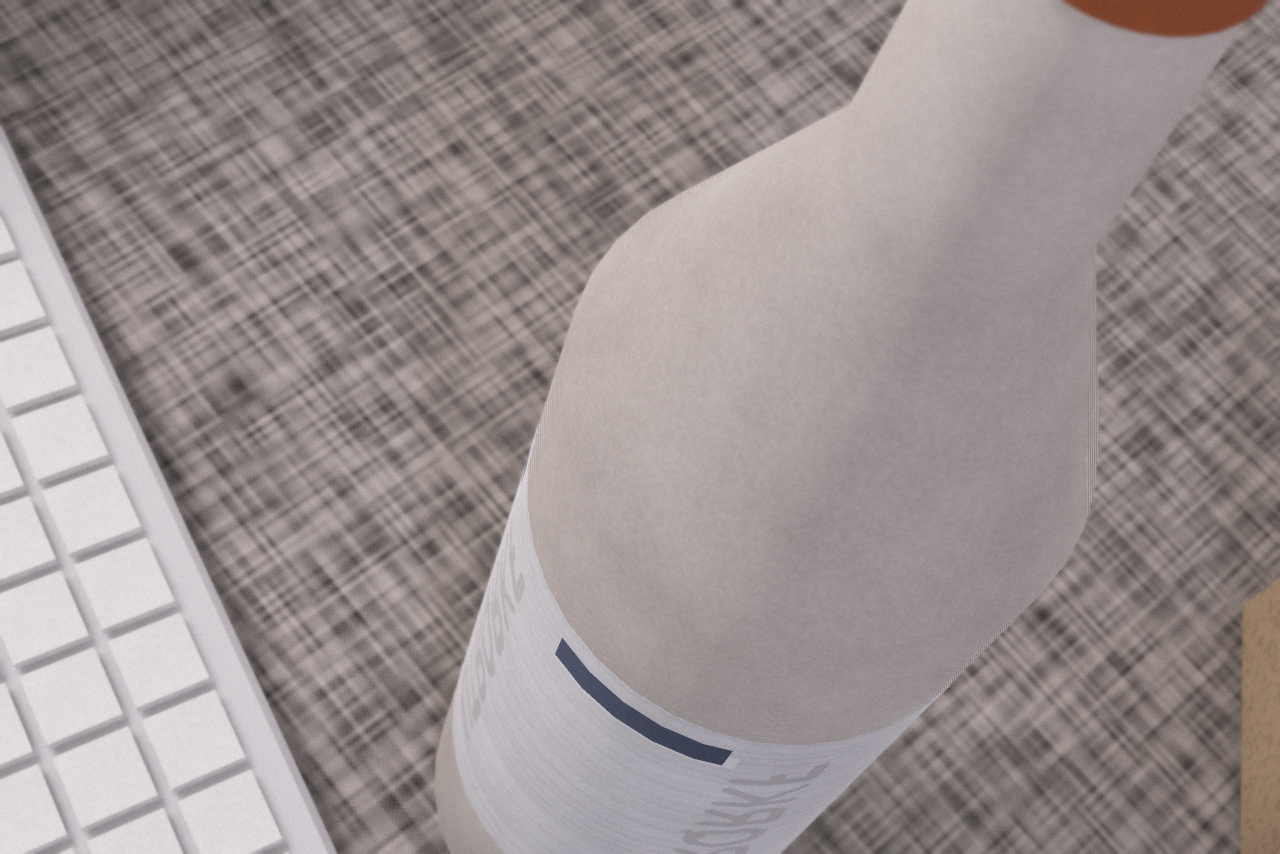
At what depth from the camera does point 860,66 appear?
53.0 cm

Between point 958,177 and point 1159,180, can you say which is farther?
point 1159,180

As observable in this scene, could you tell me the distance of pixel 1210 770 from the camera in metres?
0.45

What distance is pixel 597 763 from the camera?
30.2 centimetres

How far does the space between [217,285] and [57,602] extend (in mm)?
96

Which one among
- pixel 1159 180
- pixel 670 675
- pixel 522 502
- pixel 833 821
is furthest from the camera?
pixel 1159 180

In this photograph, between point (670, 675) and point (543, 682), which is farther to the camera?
point (543, 682)

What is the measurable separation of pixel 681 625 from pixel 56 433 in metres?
0.22

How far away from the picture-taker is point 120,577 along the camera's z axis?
0.40 meters

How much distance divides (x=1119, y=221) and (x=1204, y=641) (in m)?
0.12

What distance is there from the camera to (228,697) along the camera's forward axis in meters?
0.40

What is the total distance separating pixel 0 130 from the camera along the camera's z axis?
1.486ft

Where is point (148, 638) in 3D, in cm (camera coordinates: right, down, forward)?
(-10.4, 4.5, 39.9)

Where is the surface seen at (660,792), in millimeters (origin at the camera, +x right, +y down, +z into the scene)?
(3, 58, 300)

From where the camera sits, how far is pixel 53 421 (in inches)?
16.43

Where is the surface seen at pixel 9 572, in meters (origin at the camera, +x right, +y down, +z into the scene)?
(-0.134, 0.031, 0.400)

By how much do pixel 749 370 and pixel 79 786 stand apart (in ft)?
0.72

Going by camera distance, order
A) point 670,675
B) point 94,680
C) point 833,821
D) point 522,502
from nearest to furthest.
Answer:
1. point 670,675
2. point 522,502
3. point 94,680
4. point 833,821

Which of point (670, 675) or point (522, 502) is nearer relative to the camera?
point (670, 675)

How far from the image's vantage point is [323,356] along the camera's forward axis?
17.97 inches

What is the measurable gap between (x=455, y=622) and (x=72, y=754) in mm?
90

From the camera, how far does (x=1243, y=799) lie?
0.45 m
